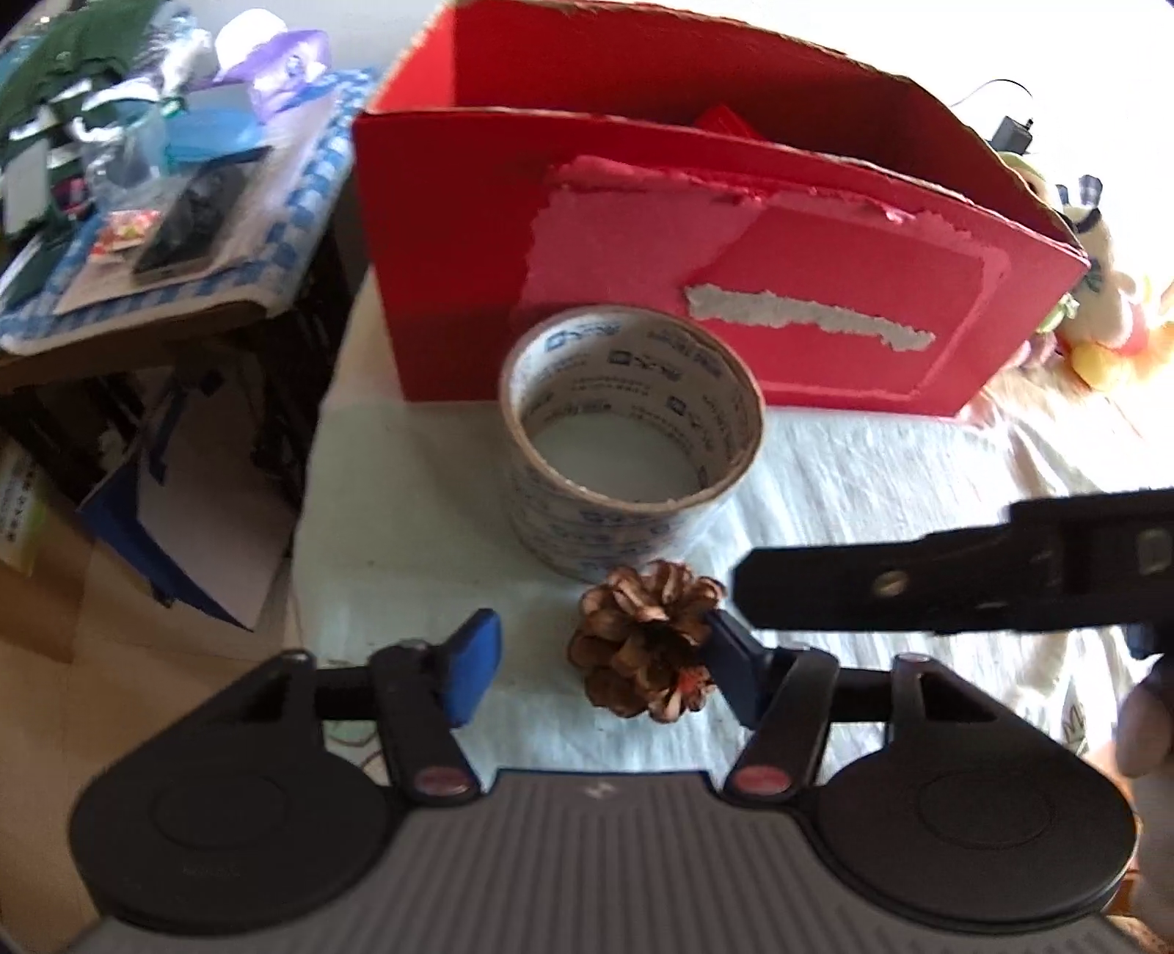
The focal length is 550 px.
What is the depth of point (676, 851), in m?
0.049
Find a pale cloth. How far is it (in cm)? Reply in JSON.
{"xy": [844, 470], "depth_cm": 23.4}
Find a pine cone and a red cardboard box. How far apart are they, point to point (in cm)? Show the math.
Pine cone: at (646, 650), depth ≈ 14.5 cm
Red cardboard box: at (734, 243), depth ≈ 16.1 cm
Offset across the image ≈ 12.7 cm
Depth offset = 16.1 − 14.5 = 1.6 cm
Total distance = √(offset across the image² + depth offset²) = √(12.7² + 1.6²) = 12.8 cm
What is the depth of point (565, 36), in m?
0.227
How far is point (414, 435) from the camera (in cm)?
21.8
